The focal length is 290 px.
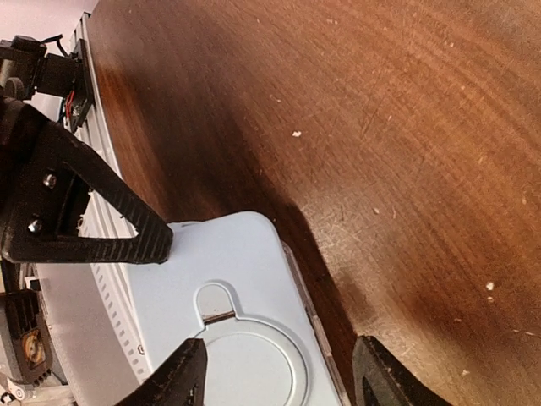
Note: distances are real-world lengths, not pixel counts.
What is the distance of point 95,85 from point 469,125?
407 mm

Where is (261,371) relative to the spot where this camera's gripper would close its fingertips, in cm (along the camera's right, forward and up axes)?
(-0.7, 1.5, -1.8)

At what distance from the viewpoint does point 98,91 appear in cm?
30.3

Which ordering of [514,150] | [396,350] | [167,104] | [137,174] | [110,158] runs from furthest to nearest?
[110,158] > [137,174] > [167,104] > [396,350] > [514,150]

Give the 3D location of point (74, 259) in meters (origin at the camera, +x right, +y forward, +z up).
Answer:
(-0.086, 0.101, -0.025)

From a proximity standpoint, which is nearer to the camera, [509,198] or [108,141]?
[509,198]

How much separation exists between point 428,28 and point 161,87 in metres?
0.20

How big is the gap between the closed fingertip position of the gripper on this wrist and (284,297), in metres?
0.03

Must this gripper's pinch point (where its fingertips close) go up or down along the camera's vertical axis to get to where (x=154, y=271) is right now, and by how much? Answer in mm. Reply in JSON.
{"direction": "up", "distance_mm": 23}

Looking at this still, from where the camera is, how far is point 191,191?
0.19 meters

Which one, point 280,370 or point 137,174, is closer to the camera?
point 280,370

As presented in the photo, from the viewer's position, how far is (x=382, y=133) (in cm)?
12.5

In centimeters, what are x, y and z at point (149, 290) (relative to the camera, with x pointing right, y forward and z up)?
(-5.6, 11.6, -4.0)

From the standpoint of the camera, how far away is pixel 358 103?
13.1cm

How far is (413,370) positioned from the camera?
112 millimetres

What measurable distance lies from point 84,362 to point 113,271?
249mm

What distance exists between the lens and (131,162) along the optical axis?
0.789 feet

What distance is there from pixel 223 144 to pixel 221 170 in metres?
0.02

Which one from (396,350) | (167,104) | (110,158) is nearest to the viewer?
(396,350)

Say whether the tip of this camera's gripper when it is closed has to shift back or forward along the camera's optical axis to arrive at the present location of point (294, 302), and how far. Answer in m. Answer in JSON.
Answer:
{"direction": "forward", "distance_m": 0.023}

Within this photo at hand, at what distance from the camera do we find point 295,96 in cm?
15.0

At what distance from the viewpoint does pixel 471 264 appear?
0.10 metres

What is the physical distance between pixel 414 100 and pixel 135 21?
1.045 ft

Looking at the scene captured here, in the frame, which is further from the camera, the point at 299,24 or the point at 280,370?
the point at 299,24

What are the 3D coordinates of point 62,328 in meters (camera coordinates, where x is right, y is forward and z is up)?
(-0.403, 0.403, -0.241)

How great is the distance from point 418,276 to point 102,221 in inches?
11.57

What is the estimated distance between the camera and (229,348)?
4.31 inches
